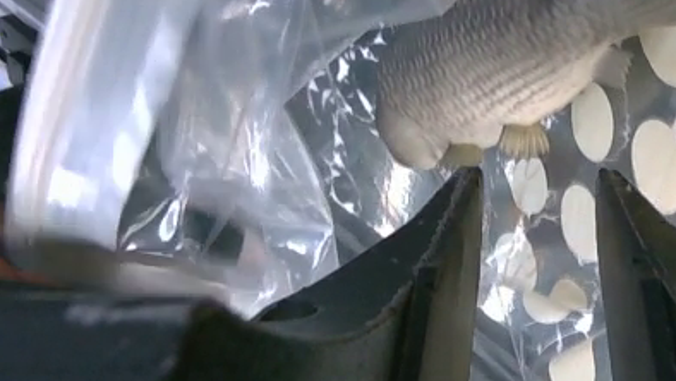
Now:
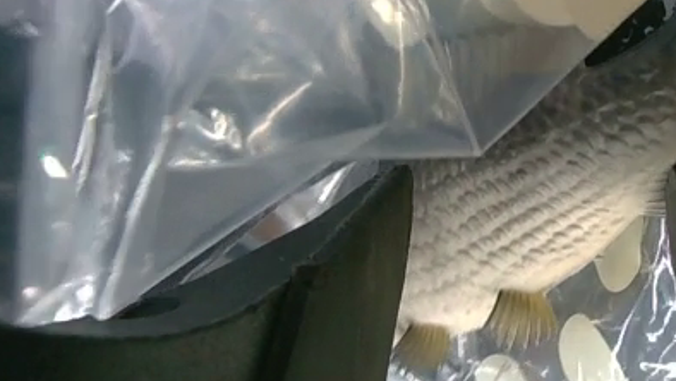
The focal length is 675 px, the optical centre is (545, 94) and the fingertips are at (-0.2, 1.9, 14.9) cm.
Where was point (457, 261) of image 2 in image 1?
[470, 107]
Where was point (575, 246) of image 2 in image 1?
[548, 100]
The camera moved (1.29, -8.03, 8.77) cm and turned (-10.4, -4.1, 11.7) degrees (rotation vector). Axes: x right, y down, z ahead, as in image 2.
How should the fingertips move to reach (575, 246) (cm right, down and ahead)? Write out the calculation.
Same point in image 1: (548, 100)
Lens distortion: small
With the camera's turn undone = (548, 100) rotated by (10.4, 4.1, -11.7) degrees = (585, -29)
Disparity in y = -29 - 246 = -275 px
Pixels from centre = -29 - 94 = -123 px
Depth = (focal length * move down - pixels from centre * move ahead) / disparity = (675 * (-8.03) - (-123) * 8.77) / (-275) = (-5420.25 - (-1078.71)) / (-275) = -4341.54 / (-275) = 15.8 cm
Right of the camera = (x - centre x) * depth / focal length = (575 - 545) * 15.8 / 675 = 0.7 cm
Down from the camera = (y - centre y) * depth / focal length = (246 - 94) * 15.8 / 675 = 3.6 cm
Offset = (right, down, depth) - fingertips = (0.7, 3.6, 15.8) - (-0.2, 1.9, 14.9) = (0.9, 1.7, 0.9) cm
Between the fingers? maybe
